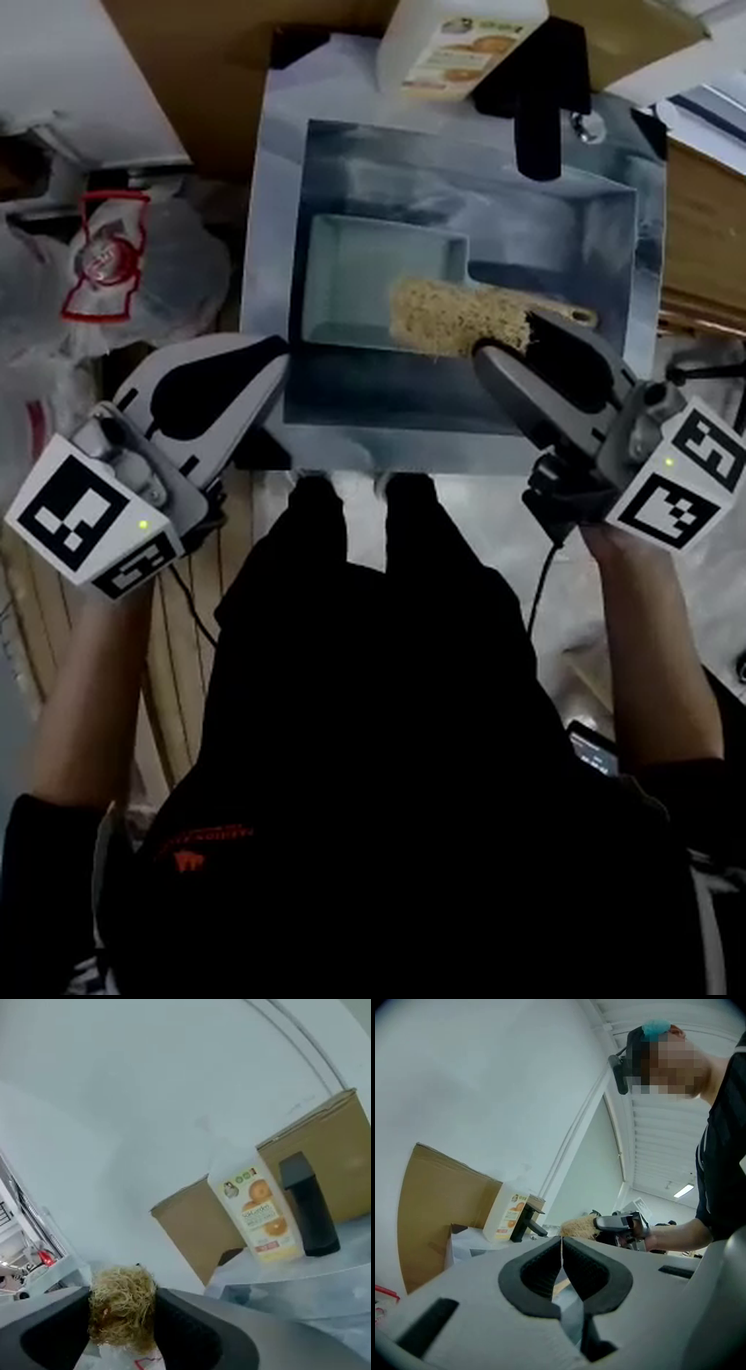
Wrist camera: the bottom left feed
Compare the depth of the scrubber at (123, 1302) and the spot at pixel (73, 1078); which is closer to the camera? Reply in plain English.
Comparing the scrubber at (123, 1302) with the spot at pixel (73, 1078), the nearer to the camera is the scrubber at (123, 1302).
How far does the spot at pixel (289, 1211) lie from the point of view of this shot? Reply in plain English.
From the viewpoint of this photo, the spot at pixel (289, 1211) is 28.6 centimeters away.
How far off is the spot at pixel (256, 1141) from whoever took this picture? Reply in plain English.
Seen from the camera, the spot at pixel (256, 1141) lies at a depth of 38.7 centimeters.
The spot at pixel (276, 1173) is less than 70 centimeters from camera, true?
yes
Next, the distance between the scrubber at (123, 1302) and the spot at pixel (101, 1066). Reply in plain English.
The distance separating the scrubber at (123, 1302) and the spot at pixel (101, 1066) is roughly 61.5 centimeters.
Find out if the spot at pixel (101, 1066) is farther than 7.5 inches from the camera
yes
